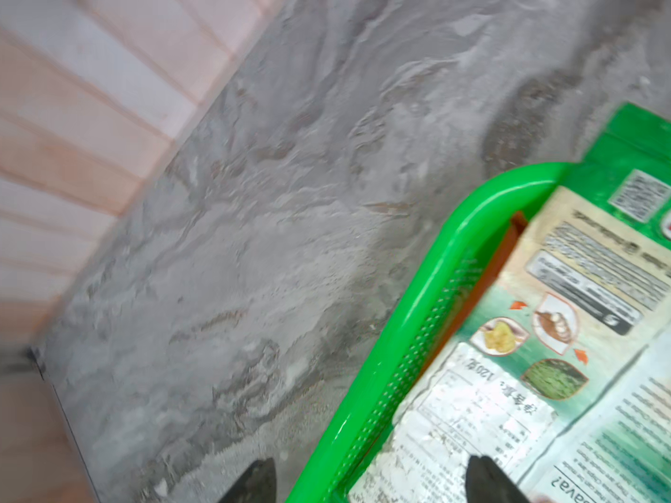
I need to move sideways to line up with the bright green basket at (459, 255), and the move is 5.4 centimetres right.
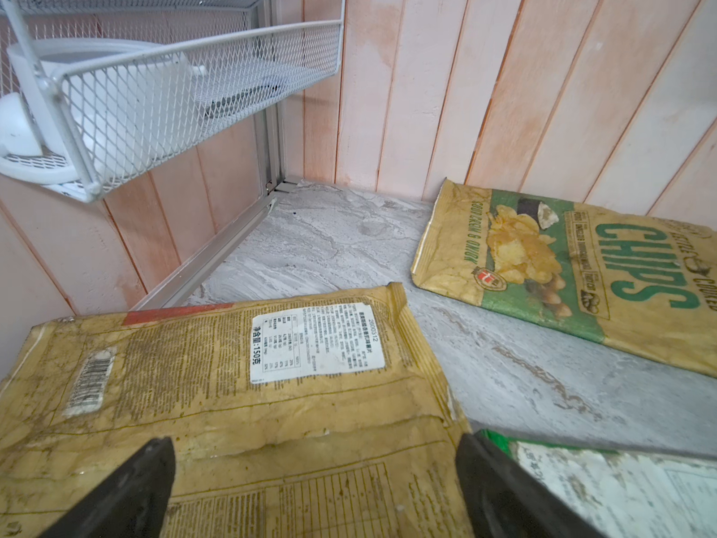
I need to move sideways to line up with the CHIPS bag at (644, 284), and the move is 28.6 centimetres right.
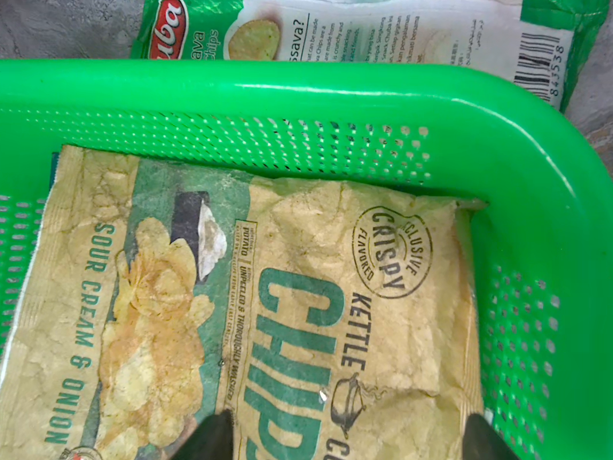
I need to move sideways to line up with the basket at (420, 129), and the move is 2.7 centimetres right.
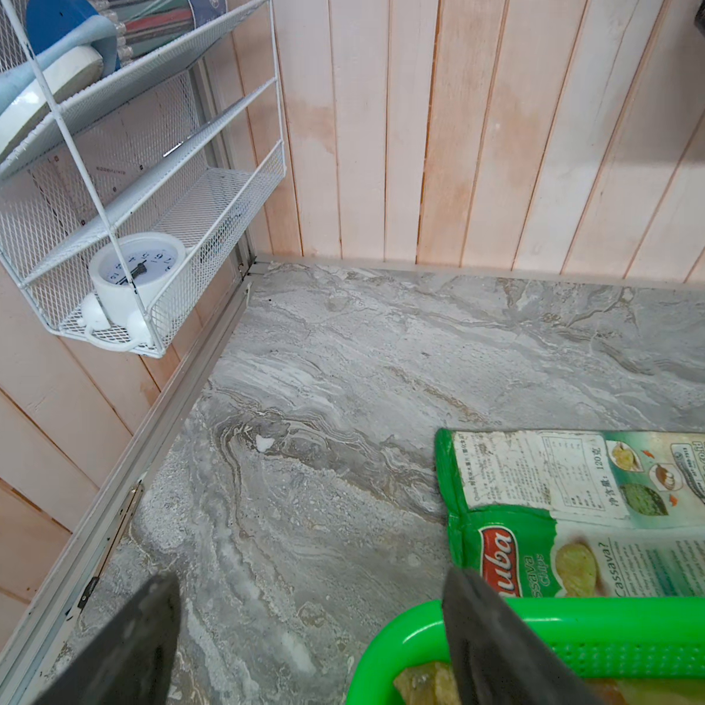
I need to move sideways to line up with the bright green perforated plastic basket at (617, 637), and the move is 16.1 centimetres right.
